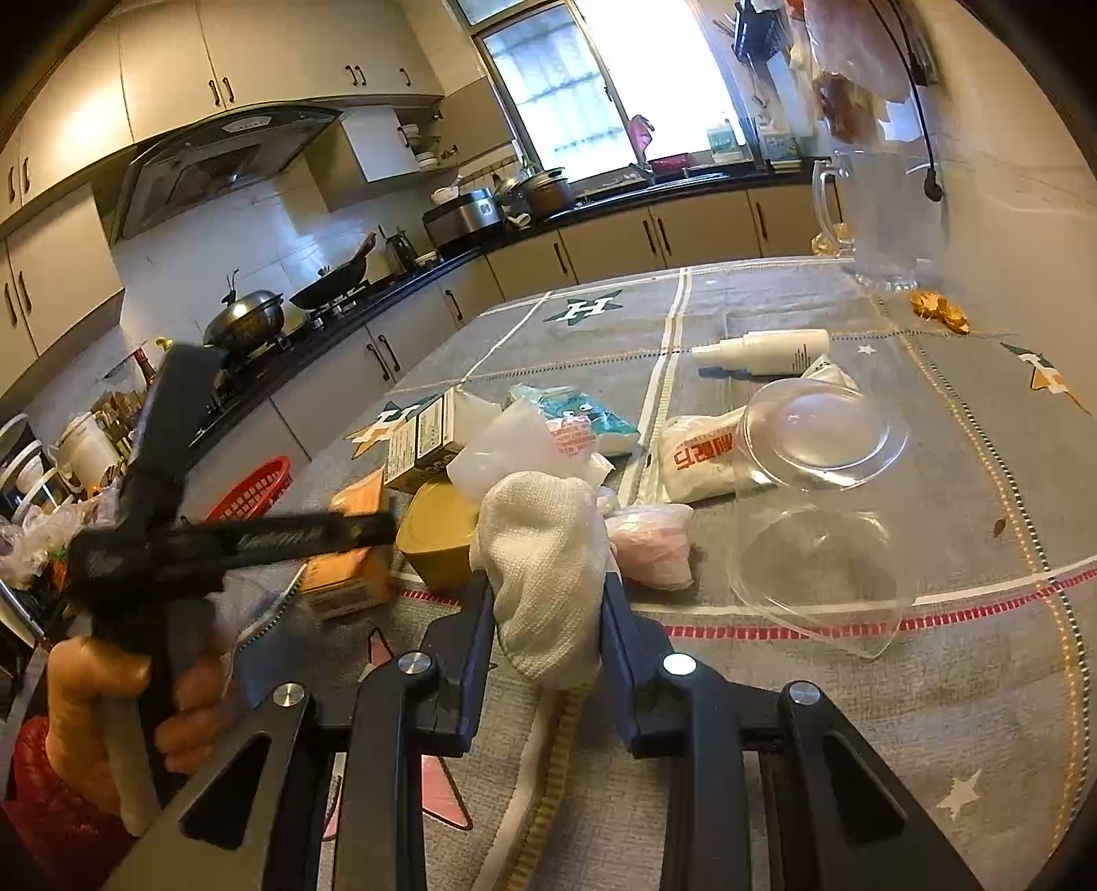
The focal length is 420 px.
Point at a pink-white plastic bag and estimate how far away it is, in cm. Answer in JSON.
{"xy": [652, 544], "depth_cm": 14.9}
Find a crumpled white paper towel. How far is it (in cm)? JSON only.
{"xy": [541, 548], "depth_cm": 9.9}
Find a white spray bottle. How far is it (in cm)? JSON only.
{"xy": [762, 349], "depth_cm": 23.8}
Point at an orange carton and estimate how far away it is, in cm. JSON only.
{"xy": [345, 576], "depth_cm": 19.1}
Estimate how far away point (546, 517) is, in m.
0.102
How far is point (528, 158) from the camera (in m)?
1.742
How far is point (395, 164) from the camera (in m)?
1.424
